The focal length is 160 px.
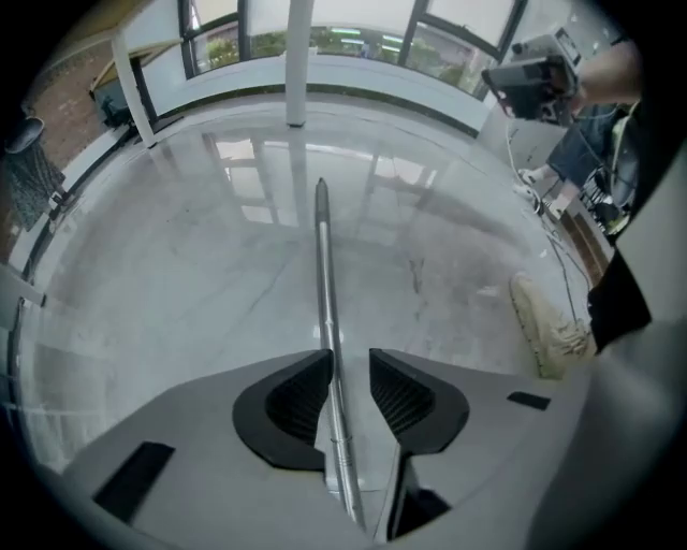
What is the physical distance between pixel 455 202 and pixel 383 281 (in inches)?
11.60

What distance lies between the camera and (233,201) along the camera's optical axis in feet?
0.720

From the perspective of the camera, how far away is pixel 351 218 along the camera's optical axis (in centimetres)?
23.6

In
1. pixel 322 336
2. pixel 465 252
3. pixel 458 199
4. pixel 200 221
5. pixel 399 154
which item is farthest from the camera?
pixel 399 154

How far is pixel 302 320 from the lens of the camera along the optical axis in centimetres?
15.7

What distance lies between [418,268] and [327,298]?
0.128 metres

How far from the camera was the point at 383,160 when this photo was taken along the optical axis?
34.9 centimetres

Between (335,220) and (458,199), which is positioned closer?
(335,220)

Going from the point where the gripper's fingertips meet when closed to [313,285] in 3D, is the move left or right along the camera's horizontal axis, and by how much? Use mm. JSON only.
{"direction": "left", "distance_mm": 43}

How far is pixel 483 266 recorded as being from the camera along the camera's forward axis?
23.3 centimetres

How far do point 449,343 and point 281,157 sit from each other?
45.0cm

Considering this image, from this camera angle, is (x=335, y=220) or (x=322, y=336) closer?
(x=322, y=336)

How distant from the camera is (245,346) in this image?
0.135 metres

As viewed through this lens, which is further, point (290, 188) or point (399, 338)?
point (290, 188)

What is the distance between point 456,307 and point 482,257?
13.7cm

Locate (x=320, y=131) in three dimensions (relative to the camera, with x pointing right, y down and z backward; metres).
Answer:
(-0.078, -0.440, -0.400)

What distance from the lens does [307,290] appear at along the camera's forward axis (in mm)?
173

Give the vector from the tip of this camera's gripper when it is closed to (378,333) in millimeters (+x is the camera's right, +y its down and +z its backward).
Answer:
(27, 9, -55)

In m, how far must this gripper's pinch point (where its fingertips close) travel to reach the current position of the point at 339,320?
0.059

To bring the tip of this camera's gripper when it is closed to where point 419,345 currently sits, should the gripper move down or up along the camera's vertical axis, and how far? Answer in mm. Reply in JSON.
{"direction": "down", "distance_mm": 25}

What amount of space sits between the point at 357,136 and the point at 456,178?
323 millimetres

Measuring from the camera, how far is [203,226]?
190 mm

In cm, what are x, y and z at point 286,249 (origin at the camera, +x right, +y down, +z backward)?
(-7.4, -3.1, -19.2)

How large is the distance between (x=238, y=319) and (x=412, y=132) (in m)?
0.876

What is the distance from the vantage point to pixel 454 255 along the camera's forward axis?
234mm

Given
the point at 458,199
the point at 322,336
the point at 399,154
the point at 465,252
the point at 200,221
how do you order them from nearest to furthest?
the point at 322,336 → the point at 200,221 → the point at 465,252 → the point at 458,199 → the point at 399,154

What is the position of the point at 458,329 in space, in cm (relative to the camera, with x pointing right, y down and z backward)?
(14.4, 7.0, -17.7)
